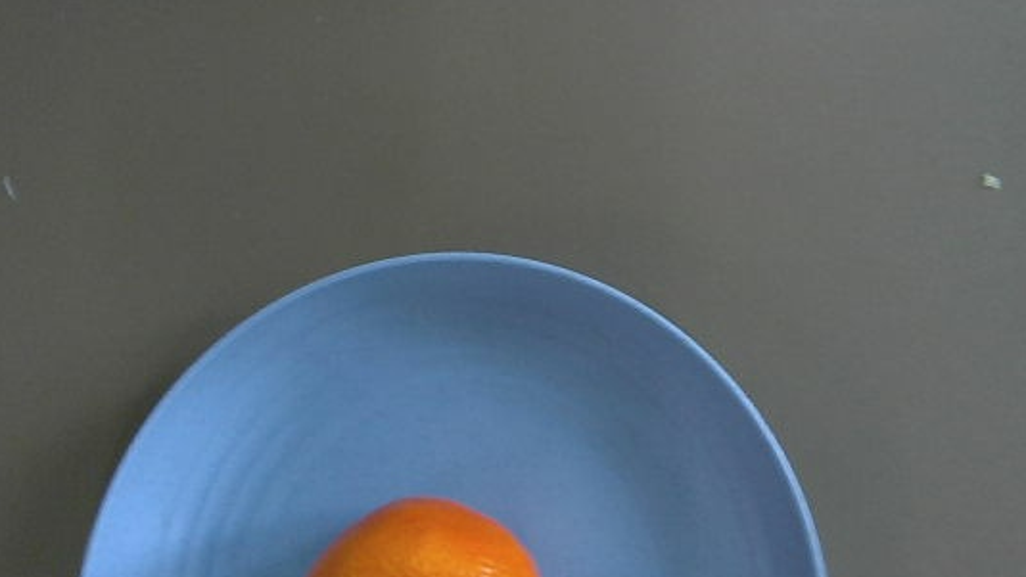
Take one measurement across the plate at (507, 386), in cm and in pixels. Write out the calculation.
Real size ≈ 19.9 cm
Edge pixels: (119, 467), (789, 467)
Apparent size = 789 - 119 = 670 px
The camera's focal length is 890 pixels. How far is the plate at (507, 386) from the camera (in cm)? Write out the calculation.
Depth = focal length × real size / apparent size = 890 × 19.9 / 670 = 26.4 cm
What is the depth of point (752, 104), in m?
0.31
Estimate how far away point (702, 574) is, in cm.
27.7
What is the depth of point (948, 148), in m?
0.30
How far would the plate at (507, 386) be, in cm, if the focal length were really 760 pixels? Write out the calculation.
Depth = focal length × real size / apparent size = 760 × 19.9 / 670 = 22.6 cm
